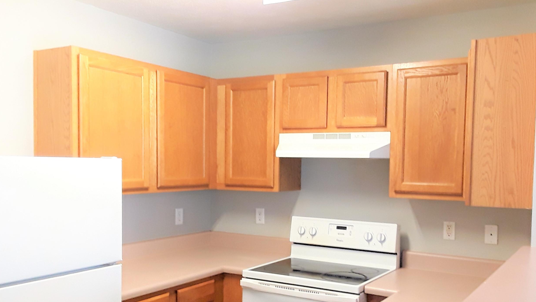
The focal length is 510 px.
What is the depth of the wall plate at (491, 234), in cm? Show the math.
Edge pixels: (491, 224), (491, 244)
Actual size ≈ 11.3 cm
Size in pixels = 244 - 224 = 20 px
Distance = focal length * actual size / size in pixels = 510 * 11.3 / 20 = 288.1 cm
